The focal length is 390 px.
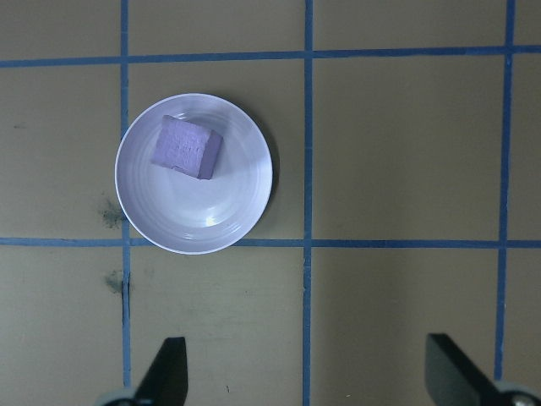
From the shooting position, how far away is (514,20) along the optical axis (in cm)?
47.4

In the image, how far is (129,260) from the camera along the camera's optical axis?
520mm

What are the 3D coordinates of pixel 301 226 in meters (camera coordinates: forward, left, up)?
(0.502, -0.033, -0.033)

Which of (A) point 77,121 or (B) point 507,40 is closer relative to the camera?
(B) point 507,40

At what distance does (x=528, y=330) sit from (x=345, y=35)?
43.3 centimetres

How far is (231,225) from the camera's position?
499mm

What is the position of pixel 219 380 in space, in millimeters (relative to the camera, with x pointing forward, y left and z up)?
(516, 74, -237)

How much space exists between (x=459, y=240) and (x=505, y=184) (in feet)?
0.288

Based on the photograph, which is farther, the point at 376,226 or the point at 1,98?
the point at 1,98

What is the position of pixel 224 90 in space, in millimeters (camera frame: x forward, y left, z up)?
(503, 65, 142)

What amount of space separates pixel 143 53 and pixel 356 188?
32.7 cm

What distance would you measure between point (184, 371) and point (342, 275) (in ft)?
1.239

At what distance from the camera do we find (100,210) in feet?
1.711

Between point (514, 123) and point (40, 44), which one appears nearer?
point (514, 123)

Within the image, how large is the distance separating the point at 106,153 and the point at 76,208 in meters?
0.085

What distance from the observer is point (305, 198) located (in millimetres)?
500

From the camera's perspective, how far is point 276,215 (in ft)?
1.652

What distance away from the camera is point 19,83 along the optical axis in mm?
524

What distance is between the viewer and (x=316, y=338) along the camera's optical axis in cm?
50.5

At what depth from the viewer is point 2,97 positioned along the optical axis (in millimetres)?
527

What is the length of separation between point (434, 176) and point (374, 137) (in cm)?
8.9
